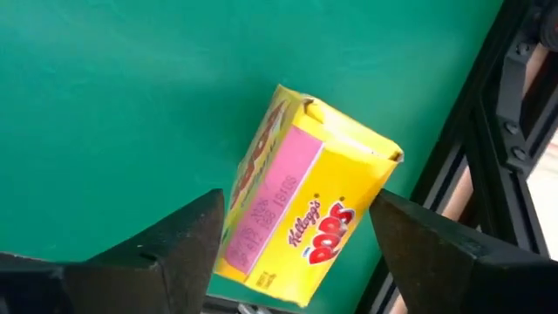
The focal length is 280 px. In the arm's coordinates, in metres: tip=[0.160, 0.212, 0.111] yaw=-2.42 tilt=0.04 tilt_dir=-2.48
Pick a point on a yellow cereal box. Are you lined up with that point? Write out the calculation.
Yellow cereal box: at (304, 205)
Spot straight below the gripper: (304, 203)
Gap right in the picture: about -0.001 m
Gap up in the picture: about 0.002 m
Picture right, in the arm's axes = (cos(yaw), sin(yaw)) = (cos(-2.42), sin(-2.42)) = (-0.751, -0.661)
Picture up, in the arm's axes = (-sin(yaw), cos(yaw)) = (0.661, -0.751)
Move = gap right * picture right + gap up * picture up = -0.001 * (-0.751, -0.661) + 0.002 * (0.661, -0.751) = (0.002, -0.001) m
Goal = tip + move = (0.160, 0.212) + (0.002, -0.001) = (0.162, 0.211) m
Distance to move = sqrt(0.002^2 + (-0.001)^2) = 0.002 m
Lined up (within 0.02 m)? 0.002 < 0.02, so yes
